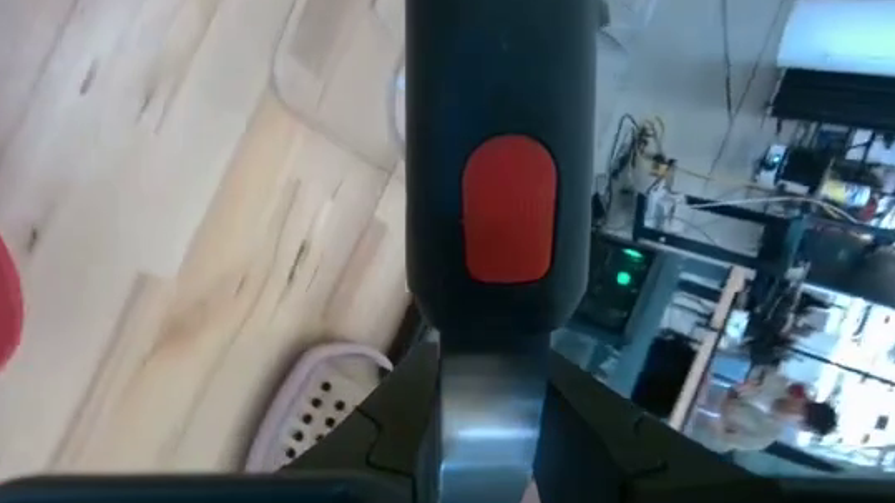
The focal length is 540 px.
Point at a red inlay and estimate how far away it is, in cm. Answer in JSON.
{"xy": [510, 208], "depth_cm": 6.9}
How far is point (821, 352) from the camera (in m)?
3.301
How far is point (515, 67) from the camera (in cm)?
6.4
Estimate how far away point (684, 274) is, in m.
2.991
